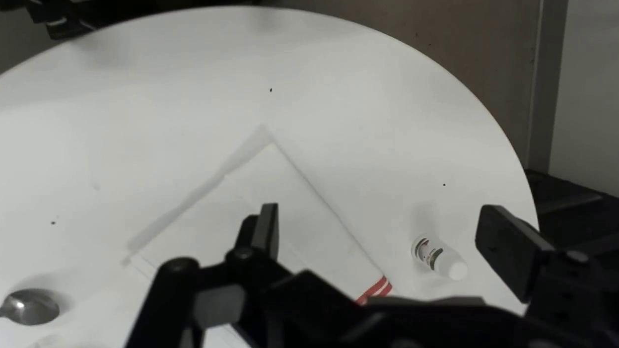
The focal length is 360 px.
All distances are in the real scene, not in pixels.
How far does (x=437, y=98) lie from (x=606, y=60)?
3.776ft

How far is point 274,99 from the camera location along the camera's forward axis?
1.250 feet

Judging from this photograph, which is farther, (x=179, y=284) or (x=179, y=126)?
(x=179, y=126)

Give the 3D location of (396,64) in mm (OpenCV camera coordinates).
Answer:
(94, -117, 392)

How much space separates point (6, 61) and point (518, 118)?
1660 mm

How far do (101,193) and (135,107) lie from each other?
0.096m

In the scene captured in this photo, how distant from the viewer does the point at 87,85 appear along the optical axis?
33.5 cm

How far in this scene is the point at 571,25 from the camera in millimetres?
1259

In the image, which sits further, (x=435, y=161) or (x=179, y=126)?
(x=435, y=161)

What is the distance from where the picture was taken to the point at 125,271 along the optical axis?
39.9 cm

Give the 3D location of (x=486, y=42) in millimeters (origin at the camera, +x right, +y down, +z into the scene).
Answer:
(636, -474, 1315)

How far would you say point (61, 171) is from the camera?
0.354m

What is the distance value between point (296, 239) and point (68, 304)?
0.255 meters

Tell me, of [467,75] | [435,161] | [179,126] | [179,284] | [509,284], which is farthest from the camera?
[467,75]

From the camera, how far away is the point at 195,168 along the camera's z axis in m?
0.388

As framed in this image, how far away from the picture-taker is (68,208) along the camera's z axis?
366mm

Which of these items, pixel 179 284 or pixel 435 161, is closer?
pixel 179 284

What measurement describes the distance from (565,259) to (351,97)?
12.01 inches

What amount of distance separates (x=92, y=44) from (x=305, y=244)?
0.301 meters

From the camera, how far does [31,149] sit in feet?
1.119

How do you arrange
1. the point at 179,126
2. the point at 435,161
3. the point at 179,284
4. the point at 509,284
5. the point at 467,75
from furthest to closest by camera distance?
the point at 467,75 > the point at 435,161 > the point at 179,126 > the point at 509,284 > the point at 179,284

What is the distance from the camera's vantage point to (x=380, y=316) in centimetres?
8.2

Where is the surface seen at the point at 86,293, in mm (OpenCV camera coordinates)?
(-242, 129, 393)
